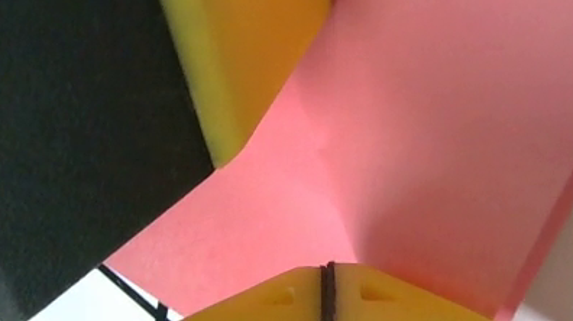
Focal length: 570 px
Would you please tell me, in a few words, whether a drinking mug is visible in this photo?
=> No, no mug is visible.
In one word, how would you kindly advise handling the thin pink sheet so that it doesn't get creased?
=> Gently
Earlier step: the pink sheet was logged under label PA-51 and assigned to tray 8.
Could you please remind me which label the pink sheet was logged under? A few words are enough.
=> Label PA-51
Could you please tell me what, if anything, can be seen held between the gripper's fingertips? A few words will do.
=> Nothing visibly held
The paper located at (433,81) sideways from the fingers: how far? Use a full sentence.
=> Seen from the wrist camera, the paper located at (433,81) is offset from the fingertips by 18 mm right.
